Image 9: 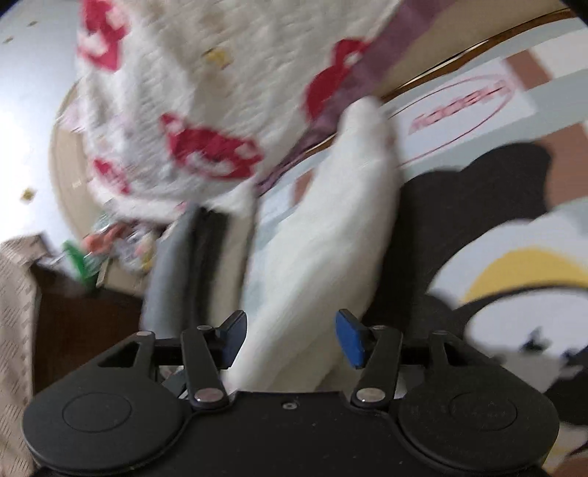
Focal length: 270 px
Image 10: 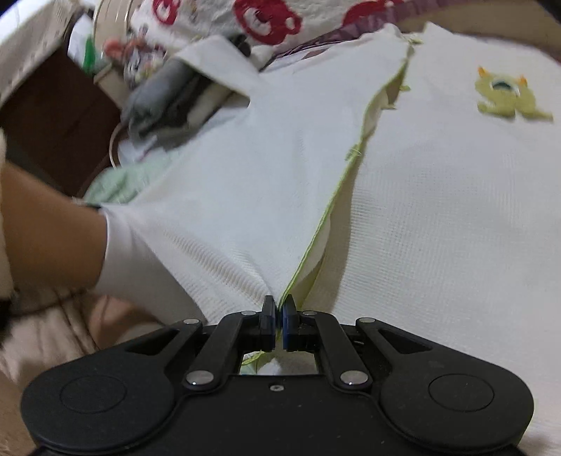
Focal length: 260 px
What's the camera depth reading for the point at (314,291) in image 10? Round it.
0.18 metres
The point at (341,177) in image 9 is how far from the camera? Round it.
0.32 metres
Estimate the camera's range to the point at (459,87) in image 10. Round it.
0.23 metres
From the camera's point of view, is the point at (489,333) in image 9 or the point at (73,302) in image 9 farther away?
the point at (73,302) in image 9
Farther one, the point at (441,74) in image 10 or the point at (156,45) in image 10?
the point at (156,45) in image 10
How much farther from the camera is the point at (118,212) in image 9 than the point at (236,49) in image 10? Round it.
0.39 metres
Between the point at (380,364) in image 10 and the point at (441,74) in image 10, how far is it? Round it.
0.39 metres
